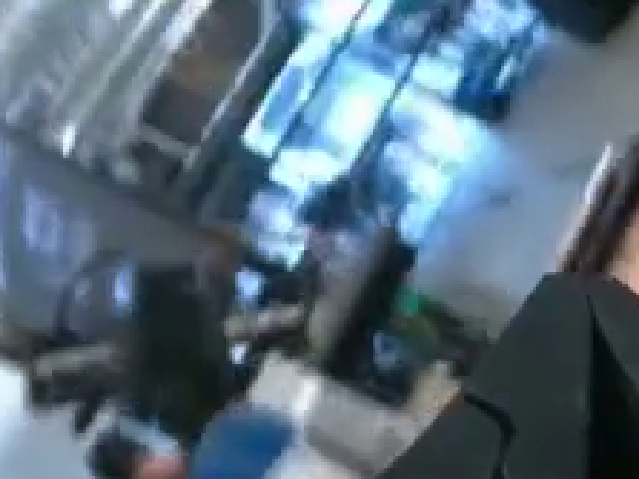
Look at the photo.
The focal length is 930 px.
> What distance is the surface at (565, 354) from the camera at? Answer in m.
0.081 m
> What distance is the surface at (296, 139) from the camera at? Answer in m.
4.522 m
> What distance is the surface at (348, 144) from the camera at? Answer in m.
4.552 m
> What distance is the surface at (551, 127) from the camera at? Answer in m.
4.474 m
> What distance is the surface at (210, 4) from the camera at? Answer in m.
4.421 m
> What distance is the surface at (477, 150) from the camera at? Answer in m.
4.618 m
